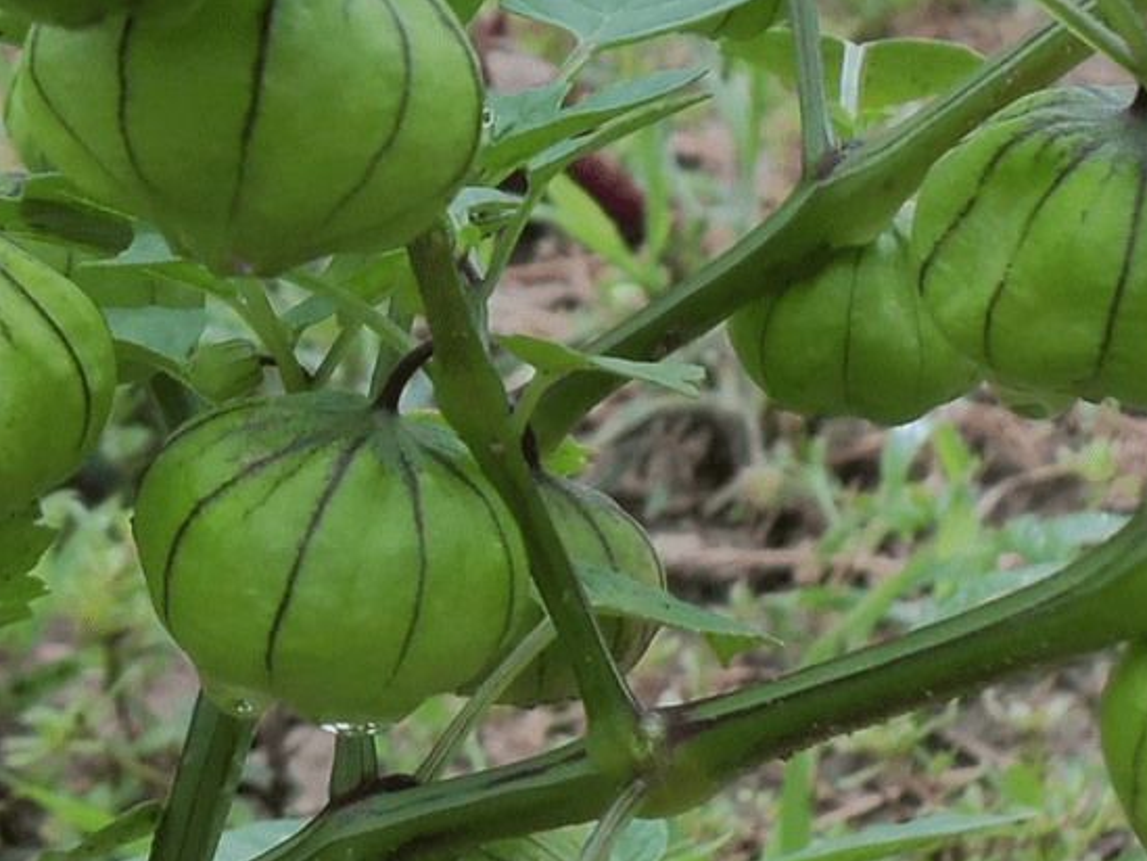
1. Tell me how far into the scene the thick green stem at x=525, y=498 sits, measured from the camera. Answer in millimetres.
373 millimeters.
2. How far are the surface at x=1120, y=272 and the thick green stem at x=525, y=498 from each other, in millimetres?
67 millimeters.
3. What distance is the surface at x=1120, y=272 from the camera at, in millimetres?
391 millimeters.
